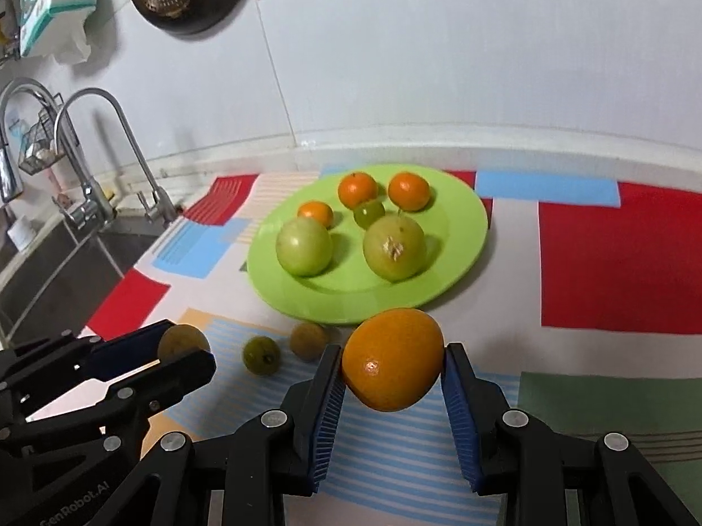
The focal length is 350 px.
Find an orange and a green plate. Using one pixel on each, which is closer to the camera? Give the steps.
Orange: pixel (392, 356), depth ≈ 10.6 cm
Green plate: pixel (346, 295), depth ≈ 26.6 cm
Compare the depths: 10.6 < 26.6
Answer: orange
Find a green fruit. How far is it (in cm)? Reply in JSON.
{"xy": [261, 353], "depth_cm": 21.8}
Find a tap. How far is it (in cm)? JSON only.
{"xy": [161, 209], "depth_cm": 44.9}
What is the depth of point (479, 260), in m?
0.285
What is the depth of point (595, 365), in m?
0.195
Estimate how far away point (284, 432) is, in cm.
7.4
